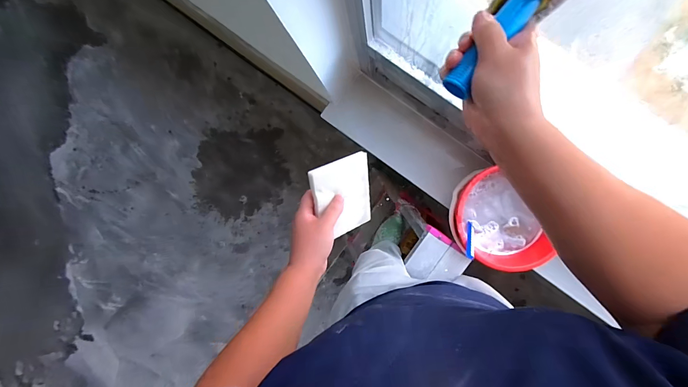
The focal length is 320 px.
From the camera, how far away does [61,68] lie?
6.960 ft

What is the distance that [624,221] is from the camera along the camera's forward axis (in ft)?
0.83

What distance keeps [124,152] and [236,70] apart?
3.139 feet

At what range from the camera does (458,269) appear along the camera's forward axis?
92.4 centimetres

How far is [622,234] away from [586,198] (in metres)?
0.04

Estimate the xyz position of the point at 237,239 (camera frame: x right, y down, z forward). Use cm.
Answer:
(-70.2, 30.5, 208.1)

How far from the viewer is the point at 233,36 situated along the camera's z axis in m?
1.21

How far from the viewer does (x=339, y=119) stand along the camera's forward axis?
116.0cm

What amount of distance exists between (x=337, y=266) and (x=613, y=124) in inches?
69.08

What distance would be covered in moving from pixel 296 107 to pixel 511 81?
6.451ft

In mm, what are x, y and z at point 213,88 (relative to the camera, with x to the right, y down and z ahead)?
(-887, -715, 2139)

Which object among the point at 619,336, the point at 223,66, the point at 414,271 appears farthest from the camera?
the point at 223,66

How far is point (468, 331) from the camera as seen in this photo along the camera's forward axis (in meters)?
0.27

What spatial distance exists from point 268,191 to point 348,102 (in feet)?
3.44

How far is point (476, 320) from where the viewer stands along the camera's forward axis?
28.1 centimetres

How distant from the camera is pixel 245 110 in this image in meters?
2.10

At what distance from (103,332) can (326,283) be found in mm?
1640

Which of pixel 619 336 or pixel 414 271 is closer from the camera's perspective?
pixel 619 336

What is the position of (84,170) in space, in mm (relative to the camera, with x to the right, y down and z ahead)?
(-1822, -164, 2219)

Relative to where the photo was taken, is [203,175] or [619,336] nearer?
[619,336]

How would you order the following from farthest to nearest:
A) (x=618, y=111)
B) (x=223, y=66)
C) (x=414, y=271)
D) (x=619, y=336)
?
(x=223, y=66)
(x=618, y=111)
(x=414, y=271)
(x=619, y=336)

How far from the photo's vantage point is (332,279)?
2018 mm

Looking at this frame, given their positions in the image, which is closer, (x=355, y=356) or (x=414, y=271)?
(x=355, y=356)
